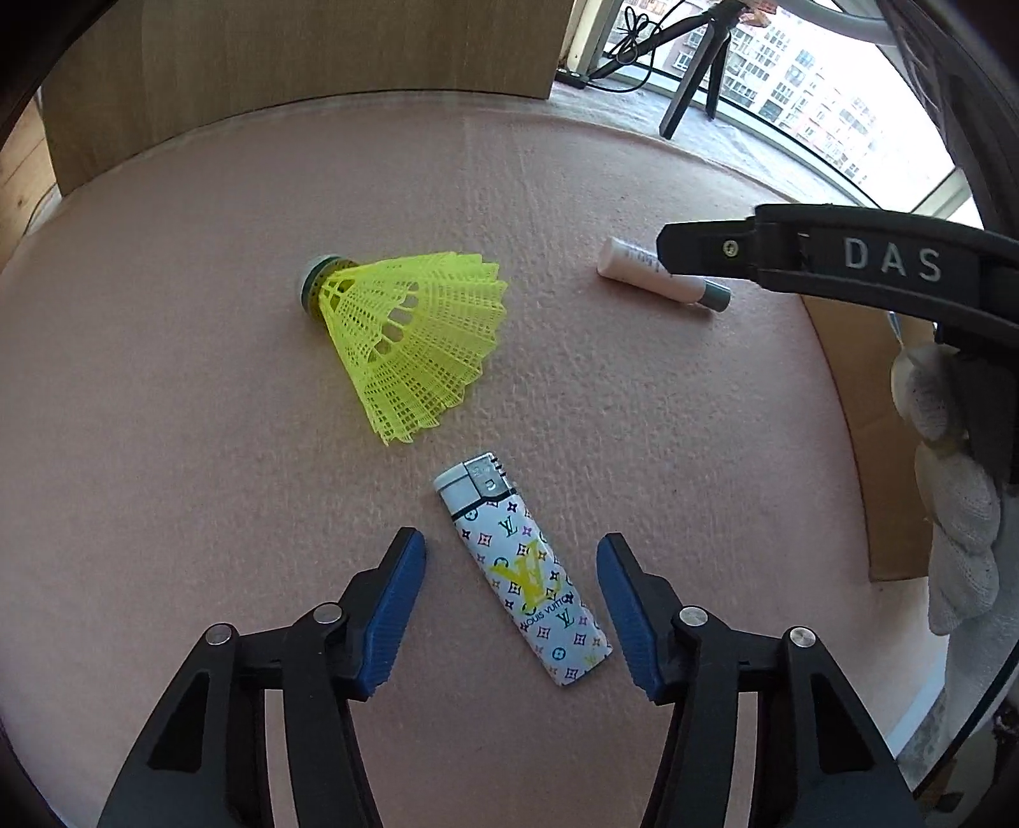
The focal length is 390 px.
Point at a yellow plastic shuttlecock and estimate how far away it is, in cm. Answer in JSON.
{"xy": [407, 331], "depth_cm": 14.0}
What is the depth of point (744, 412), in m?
0.169
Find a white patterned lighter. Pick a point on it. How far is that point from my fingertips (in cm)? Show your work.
Where the fingertips would meet: pixel (511, 537), depth: about 13.1 cm
White patterned lighter: pixel (522, 573), depth: about 11.7 cm
Forward = object depth - fingertip depth = 11.7 - 13.1 = -1.4 cm
Right of the fingertips: about 0.3 cm
Down from the fingertips: about 0.8 cm
Distance = sqrt(forward^2 + right^2 + down^2) = sqrt((-1.4)^2 + 0.3^2 + 0.8^2) = 1.6 cm
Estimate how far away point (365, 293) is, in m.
0.106
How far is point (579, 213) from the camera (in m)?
0.191
